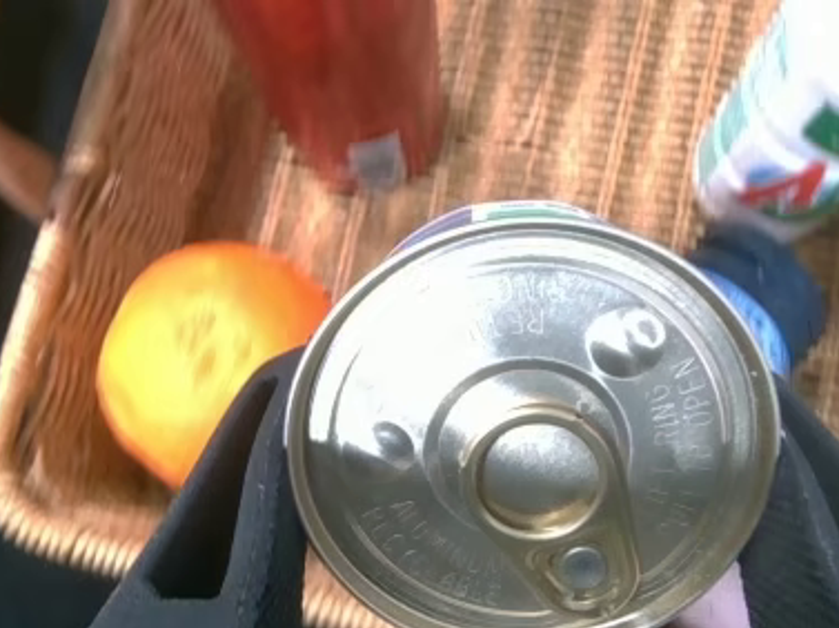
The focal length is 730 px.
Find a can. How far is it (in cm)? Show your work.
Position in the image: (537, 430)
Edge pixels: (365, 604), (695, 273)
Size in pixels = √((695 − 365)² + (604 − 273)²) = 467 px
True size ≈ 6.1 cm
Distance = focal length × true size ÷ size in pixels = 730 × 6.1 ÷ 467 = 9.5 cm
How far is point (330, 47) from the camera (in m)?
0.17
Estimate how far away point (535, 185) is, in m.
0.26
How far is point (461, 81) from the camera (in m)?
0.27
